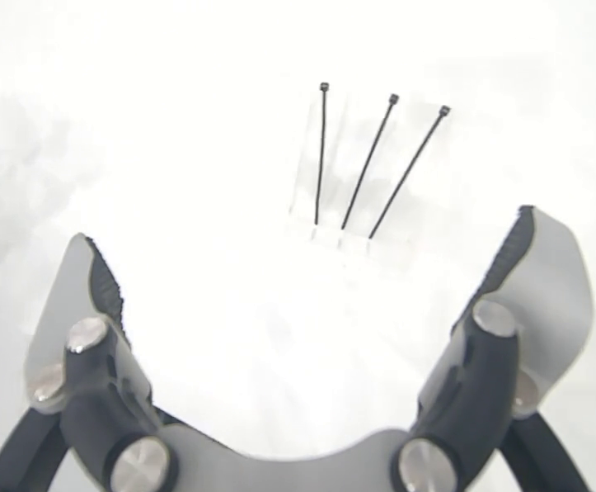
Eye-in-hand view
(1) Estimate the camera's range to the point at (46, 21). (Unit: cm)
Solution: approx. 28.9 centimeters
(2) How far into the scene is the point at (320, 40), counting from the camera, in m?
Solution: approx. 0.233 meters
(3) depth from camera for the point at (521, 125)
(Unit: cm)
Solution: approx. 21.3 centimeters
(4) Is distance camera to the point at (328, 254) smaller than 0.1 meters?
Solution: no
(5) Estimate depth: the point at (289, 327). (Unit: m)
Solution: approx. 0.287 meters
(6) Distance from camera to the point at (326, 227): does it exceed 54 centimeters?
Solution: no
